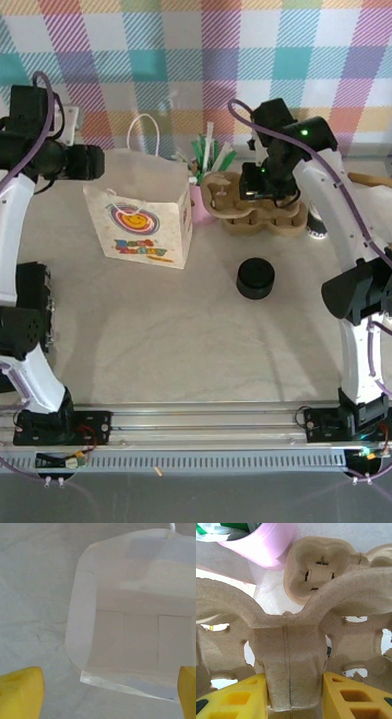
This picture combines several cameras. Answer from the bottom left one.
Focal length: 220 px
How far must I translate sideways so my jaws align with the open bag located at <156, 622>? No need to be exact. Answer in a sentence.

The left/right gap between the gripper fingers and the open bag located at <156, 622> measures 0.10 metres right.

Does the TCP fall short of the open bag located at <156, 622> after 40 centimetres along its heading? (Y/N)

N

